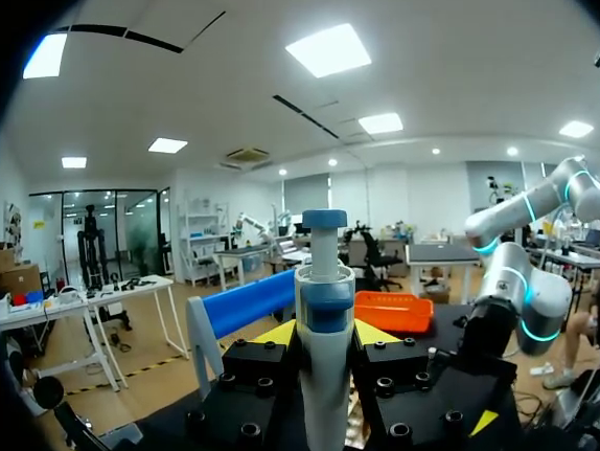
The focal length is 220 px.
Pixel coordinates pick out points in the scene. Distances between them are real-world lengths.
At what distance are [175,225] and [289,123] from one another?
3.266m

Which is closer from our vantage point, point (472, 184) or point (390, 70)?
point (390, 70)

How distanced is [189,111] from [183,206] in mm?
2611

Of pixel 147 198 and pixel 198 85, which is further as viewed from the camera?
pixel 147 198

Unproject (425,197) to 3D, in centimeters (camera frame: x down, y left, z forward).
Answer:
(-71.5, -296.8, 465.5)

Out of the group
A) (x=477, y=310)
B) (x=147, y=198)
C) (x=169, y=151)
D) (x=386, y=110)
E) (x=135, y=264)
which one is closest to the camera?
(x=477, y=310)

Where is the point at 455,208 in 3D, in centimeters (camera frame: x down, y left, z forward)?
(-45.2, -360.6, 428.4)

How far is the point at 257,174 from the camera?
18.282ft

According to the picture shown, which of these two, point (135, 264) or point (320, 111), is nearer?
point (320, 111)

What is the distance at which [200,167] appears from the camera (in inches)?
187.14

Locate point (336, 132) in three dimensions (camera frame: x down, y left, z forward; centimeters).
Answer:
(-158.5, -57.7, 350.3)

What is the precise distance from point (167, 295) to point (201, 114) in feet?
10.104

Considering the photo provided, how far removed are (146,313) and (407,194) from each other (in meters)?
5.748

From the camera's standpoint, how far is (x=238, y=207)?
18.386 ft

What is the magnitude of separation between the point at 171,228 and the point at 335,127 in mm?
4003

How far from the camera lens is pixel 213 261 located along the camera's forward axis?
4447 millimetres

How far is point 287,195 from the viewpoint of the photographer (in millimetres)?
6552

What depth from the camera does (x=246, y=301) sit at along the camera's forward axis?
1.210 feet

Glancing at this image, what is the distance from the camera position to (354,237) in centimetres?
436.0

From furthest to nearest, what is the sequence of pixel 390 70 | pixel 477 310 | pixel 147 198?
pixel 147 198 → pixel 390 70 → pixel 477 310

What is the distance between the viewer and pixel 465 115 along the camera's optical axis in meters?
2.303

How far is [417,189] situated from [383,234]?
1.671 m

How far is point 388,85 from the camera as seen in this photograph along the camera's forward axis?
2007 millimetres
